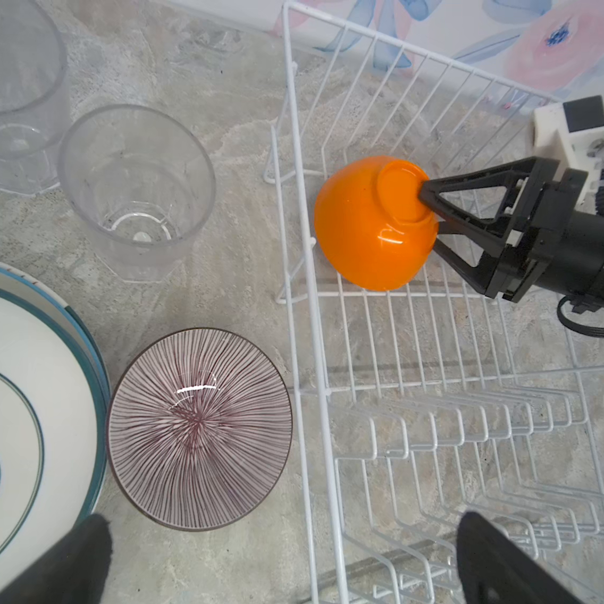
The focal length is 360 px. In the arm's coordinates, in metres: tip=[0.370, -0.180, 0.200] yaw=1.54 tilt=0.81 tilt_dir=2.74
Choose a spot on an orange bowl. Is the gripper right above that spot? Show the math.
Orange bowl: at (375, 227)
Going straight down, the gripper lands at: (191, 473)
Gap right in the picture ≈ 0.126 m
Gap up in the picture ≈ 0.174 m
Picture right, in the arm's axes = (cos(yaw), sin(yaw)) = (cos(1.54), sin(1.54)) = (0.031, 1.000)
Picture up, in the arm's axes = (-sin(yaw), cos(yaw)) = (-1.000, 0.031)
Move = gap right · picture right + gap up · picture up = 0.126 · (0.031, 1.000) + 0.174 · (-1.000, 0.031) = (-0.170, 0.131) m
Goal = tip + move = (0.370, -0.180) + (-0.170, 0.131) = (0.200, -0.049) m
Distance to move = √((-0.170)² + 0.131²) = 0.215 m
Lined up (within 0.02 m)? 0.215 ≥ 0.02, so no
